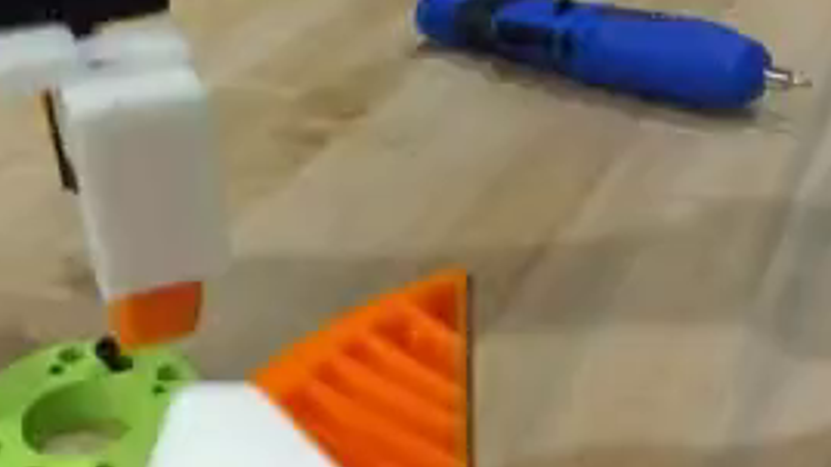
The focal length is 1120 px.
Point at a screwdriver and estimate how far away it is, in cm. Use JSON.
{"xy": [674, 60], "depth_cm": 58.8}
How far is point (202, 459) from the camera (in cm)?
14.6
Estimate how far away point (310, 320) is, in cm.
45.7
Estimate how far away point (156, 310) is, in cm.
29.6
